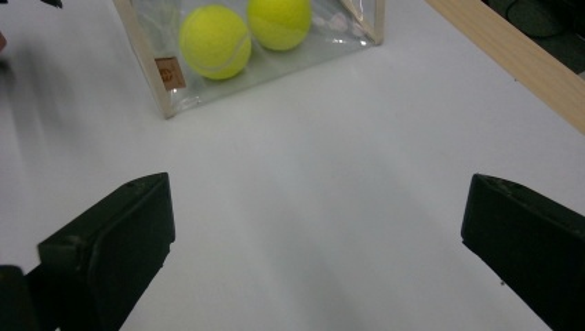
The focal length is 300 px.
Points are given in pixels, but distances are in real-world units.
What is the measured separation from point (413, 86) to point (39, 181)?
0.361 meters

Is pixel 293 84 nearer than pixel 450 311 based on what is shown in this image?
No

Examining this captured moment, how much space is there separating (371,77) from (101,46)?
297mm

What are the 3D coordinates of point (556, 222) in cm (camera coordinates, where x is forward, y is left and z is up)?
(6.4, -5.7, -1.2)

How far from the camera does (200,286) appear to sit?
22.0 cm

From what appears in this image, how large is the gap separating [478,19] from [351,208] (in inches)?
13.16

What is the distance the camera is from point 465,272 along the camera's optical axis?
0.228 meters

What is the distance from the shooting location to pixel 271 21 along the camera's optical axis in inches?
10.96

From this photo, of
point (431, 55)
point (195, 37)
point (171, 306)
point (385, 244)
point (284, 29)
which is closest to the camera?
point (171, 306)

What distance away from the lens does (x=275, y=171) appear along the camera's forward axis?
0.263 meters

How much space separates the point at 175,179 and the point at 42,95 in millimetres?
174

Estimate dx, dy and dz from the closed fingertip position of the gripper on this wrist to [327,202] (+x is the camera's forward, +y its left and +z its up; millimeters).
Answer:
(139, -22, -22)

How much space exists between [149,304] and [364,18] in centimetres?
35.7

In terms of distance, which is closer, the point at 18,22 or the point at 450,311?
the point at 450,311

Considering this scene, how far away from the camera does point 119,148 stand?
27.1 centimetres

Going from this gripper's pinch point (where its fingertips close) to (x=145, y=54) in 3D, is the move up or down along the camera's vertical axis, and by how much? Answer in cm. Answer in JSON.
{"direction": "up", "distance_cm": 9.7}

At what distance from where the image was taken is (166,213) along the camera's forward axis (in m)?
0.084

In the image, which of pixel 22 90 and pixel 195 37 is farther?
pixel 22 90

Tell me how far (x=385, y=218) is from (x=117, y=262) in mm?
217

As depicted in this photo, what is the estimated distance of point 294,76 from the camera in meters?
0.313

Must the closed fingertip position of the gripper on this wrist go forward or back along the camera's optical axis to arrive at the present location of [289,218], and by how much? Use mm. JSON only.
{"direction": "forward", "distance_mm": 132}

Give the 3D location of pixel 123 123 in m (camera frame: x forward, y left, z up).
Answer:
(0.283, 0.159, 0.041)

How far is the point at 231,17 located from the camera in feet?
0.858

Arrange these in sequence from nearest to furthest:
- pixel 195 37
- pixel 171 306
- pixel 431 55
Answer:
1. pixel 171 306
2. pixel 195 37
3. pixel 431 55

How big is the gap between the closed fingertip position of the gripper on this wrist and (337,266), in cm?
13.7

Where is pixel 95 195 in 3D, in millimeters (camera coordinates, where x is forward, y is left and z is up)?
(250, 164, -24)

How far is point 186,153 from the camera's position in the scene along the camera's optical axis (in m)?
0.270
